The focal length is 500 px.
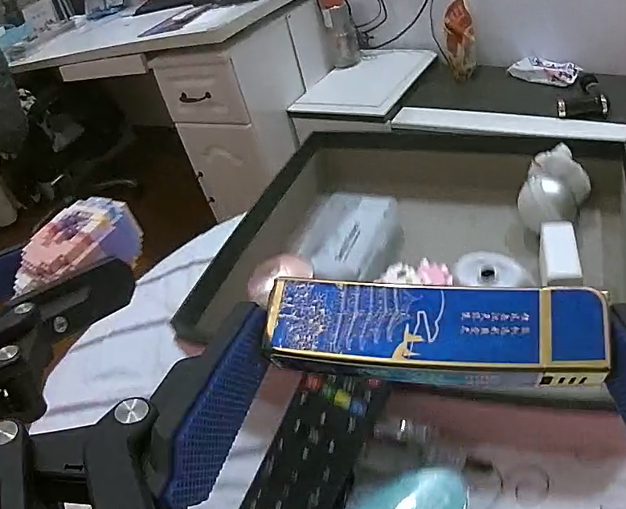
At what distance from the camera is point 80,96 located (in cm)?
174.1

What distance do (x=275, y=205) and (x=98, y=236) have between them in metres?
0.244

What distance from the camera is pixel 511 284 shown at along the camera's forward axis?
260 mm

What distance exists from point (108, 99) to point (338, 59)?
1042 millimetres

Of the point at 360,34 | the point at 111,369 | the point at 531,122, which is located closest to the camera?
the point at 111,369

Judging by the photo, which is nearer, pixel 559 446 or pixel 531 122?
pixel 559 446

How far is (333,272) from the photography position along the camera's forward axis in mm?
338

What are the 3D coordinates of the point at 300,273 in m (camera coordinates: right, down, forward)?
(-0.008, 0.012, 0.314)

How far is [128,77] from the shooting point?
2235 millimetres

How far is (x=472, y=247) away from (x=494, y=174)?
0.073 metres

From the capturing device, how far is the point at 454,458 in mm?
241

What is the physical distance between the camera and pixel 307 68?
4.391ft

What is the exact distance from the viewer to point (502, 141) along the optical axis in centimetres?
37.0

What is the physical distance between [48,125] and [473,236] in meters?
1.760

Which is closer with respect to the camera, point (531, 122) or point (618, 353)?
point (618, 353)

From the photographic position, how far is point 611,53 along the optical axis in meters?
1.063

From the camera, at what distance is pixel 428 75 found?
1305 mm

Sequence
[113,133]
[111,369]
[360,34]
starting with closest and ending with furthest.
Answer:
[111,369] → [360,34] → [113,133]

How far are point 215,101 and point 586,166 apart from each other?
1.023 metres

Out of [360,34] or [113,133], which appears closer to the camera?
[360,34]

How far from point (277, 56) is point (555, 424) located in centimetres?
119.5

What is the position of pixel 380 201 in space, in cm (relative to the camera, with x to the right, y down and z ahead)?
(5.2, -4.1, 37.8)

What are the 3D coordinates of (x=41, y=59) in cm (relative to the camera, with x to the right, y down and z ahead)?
(-107.2, -66.3, 157.2)
